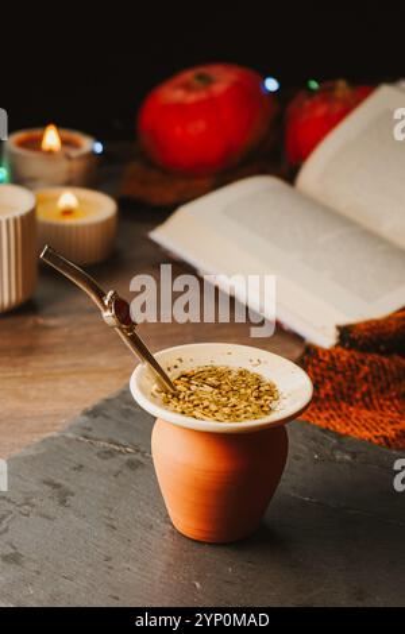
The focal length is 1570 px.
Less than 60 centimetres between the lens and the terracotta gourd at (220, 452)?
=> no
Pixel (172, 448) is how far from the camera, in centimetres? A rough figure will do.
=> 80 centimetres
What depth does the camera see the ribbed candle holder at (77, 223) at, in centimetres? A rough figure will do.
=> 109 centimetres
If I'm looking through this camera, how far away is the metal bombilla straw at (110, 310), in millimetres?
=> 793 millimetres
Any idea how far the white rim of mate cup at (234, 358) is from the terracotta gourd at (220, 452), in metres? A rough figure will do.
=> 0.07 metres
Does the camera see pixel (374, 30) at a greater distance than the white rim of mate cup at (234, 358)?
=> yes
